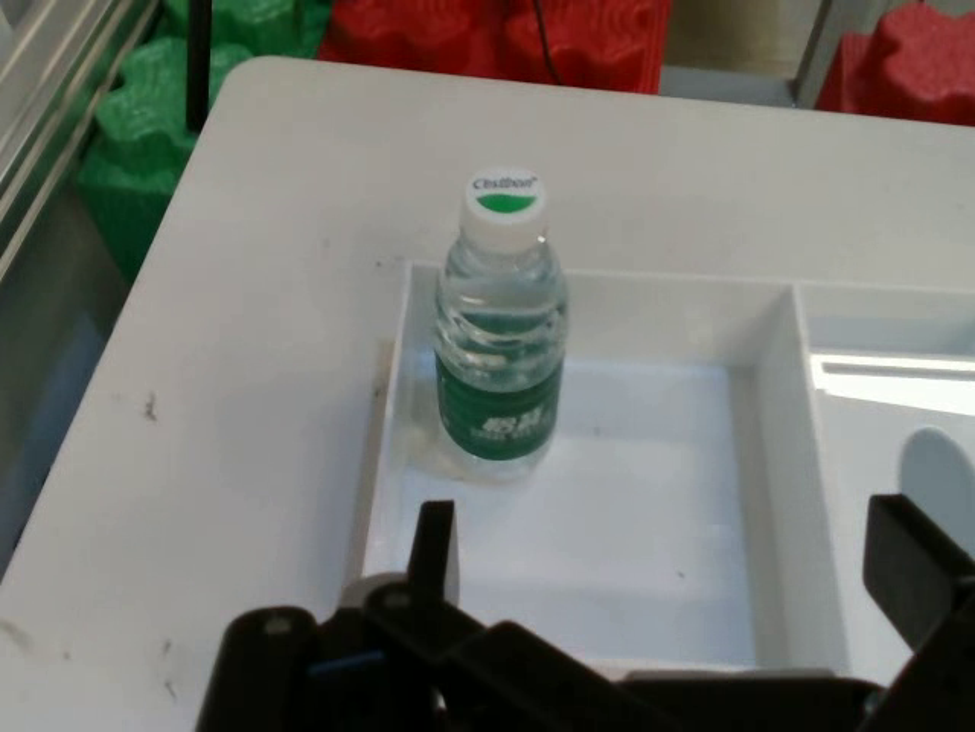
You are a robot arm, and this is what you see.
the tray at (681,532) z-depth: 466 millimetres
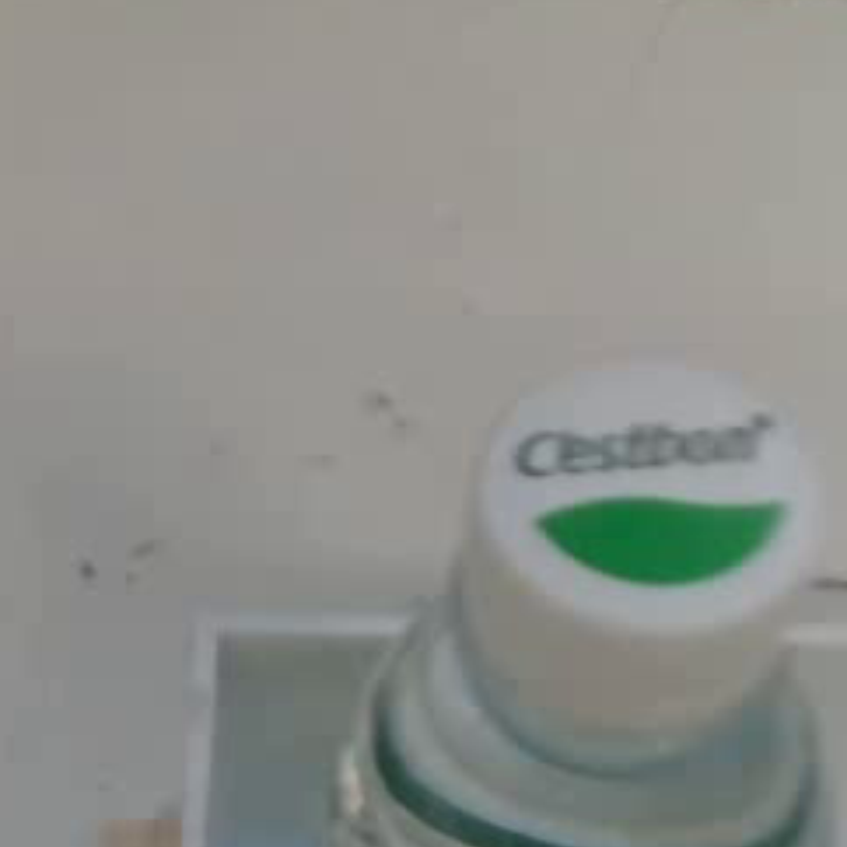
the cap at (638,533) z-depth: 188 millimetres
